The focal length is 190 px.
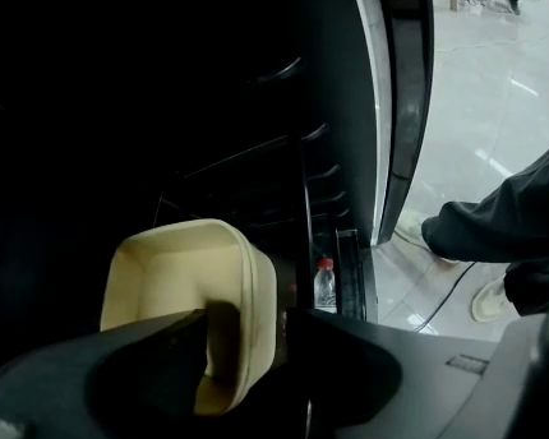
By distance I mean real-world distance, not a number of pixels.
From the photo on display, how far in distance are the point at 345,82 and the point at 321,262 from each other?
354 mm

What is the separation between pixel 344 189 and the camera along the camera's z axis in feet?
0.931

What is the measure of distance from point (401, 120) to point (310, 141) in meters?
0.105

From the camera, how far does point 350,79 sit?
0.436 feet

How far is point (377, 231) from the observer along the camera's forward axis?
1.676 ft

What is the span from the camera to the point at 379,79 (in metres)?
0.141

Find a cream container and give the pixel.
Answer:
[176,286]

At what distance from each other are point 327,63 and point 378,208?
0.320 m

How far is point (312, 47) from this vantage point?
108 mm

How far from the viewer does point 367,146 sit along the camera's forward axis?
20.5 centimetres

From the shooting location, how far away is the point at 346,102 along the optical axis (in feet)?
0.500

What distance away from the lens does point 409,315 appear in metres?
0.532

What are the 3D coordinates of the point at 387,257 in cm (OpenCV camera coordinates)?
(38.8, 12.6, 62.4)

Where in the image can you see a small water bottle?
[326, 286]

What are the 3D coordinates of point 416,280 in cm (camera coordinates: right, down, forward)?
(47.0, 19.4, 56.2)

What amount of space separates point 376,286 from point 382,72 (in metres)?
0.634
